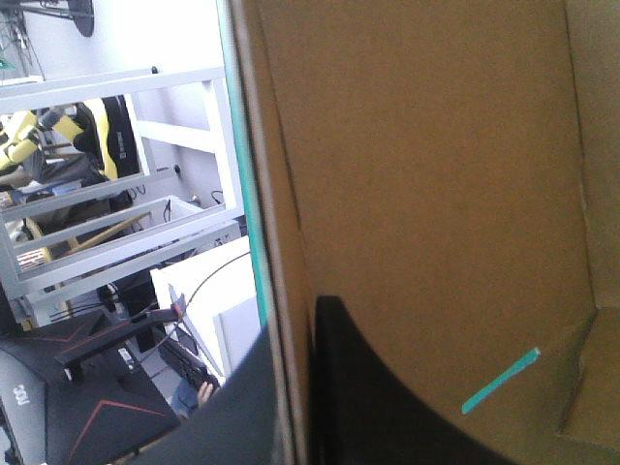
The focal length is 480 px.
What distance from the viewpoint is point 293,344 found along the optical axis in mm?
92

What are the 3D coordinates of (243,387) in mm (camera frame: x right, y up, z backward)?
(-10, -29, -79)

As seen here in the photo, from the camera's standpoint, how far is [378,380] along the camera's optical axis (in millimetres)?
80

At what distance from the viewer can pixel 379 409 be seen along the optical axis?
0.07 meters

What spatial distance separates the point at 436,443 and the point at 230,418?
2.8cm

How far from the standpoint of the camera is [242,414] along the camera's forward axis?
70mm

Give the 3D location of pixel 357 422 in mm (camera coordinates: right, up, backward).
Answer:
(7, -30, -68)

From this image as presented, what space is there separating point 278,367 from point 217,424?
0.02m

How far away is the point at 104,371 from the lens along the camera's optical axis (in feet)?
4.03

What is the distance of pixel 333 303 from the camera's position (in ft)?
0.37

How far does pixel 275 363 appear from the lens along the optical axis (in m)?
0.09

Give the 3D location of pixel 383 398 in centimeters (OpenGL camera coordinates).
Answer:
(1.2, -2.9, -7.4)

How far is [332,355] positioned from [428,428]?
2.6cm

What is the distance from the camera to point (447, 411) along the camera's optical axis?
0.17 m

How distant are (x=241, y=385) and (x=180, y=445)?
0.059 ft

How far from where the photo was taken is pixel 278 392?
0.251 ft
